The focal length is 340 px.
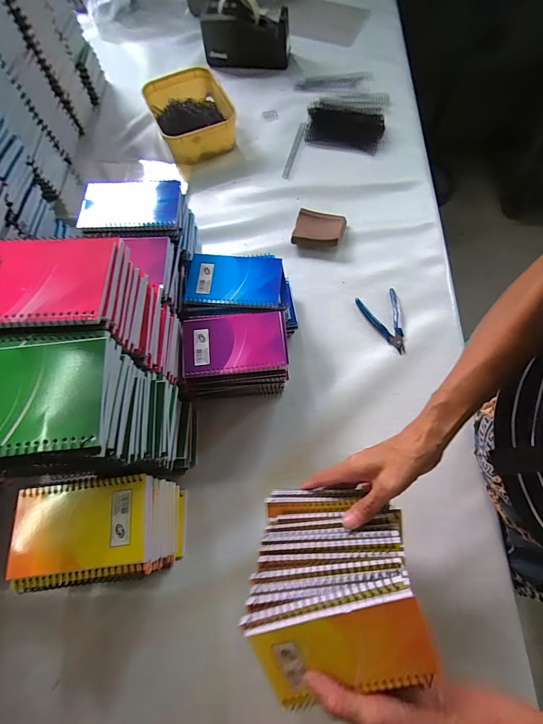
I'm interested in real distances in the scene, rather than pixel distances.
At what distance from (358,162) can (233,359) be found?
551 mm

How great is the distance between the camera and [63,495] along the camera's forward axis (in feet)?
1.139

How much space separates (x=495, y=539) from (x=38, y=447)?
1.725ft

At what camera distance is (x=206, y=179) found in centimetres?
70.5

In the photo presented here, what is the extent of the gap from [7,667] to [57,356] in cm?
45.0

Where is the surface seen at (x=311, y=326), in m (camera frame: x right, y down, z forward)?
(0.069, -0.062, 0.578)

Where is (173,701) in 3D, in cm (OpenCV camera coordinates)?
(-11.1, 38.5, 38.2)

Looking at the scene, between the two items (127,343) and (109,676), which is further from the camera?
(109,676)

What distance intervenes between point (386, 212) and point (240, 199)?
0.961ft

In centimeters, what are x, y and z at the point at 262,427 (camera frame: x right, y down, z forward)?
(-1.4, 9.9, 50.8)

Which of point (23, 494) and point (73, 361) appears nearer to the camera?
point (73, 361)

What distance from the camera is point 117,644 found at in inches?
16.14

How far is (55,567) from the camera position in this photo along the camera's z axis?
322mm

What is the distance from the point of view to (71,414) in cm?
23.4

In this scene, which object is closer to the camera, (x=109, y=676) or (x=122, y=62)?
(x=109, y=676)

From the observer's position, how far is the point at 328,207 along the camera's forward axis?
66.8 cm

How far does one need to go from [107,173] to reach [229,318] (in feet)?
1.870

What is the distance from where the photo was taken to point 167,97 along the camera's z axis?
0.763 metres

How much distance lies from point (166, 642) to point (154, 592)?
2.17 inches

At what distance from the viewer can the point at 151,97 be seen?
2.403 feet

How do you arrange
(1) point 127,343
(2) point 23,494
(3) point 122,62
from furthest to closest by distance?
(3) point 122,62 > (2) point 23,494 > (1) point 127,343

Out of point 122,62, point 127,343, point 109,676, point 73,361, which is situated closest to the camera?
point 73,361

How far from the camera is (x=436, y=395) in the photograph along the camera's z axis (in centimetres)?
33.8
